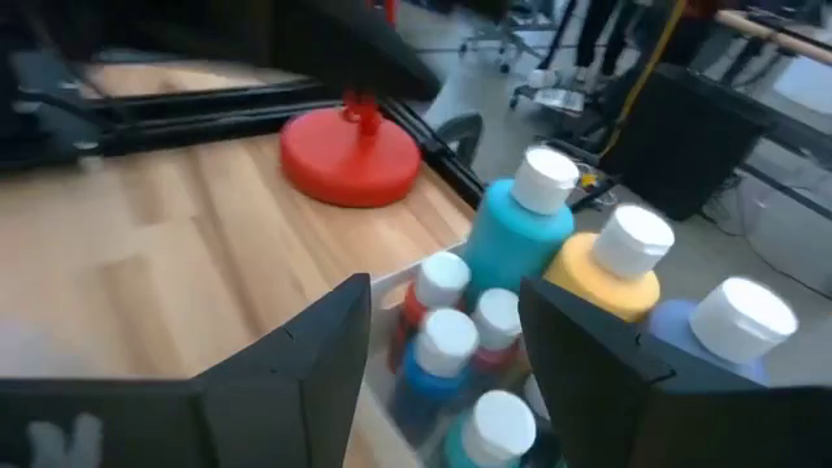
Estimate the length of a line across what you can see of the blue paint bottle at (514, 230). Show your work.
Real size ≈ 9.6 cm
Opposite edges: (465, 299), (567, 158)
Size in pixels = √((567 − 465)² + (299 − 158)²) = 174 px
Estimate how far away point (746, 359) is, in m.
0.160
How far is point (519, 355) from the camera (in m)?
0.227
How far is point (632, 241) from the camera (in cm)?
17.8
